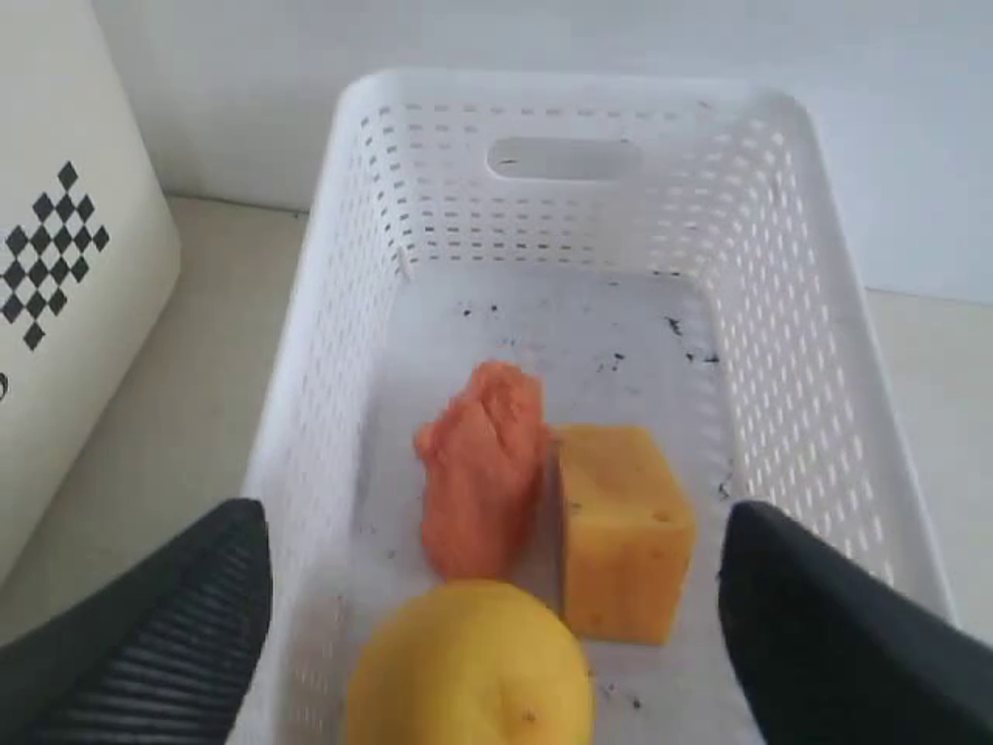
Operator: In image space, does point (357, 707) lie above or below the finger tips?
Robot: Below
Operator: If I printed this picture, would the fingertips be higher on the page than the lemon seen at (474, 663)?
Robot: Yes
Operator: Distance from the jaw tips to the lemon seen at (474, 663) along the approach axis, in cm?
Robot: 3.4 cm
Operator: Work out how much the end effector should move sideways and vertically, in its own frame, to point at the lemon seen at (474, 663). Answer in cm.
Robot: Left: 0.5 cm; down: 5.2 cm
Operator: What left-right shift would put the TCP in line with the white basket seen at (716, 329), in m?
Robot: Right: 0.084 m
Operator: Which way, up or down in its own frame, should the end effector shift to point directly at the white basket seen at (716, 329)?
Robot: Down
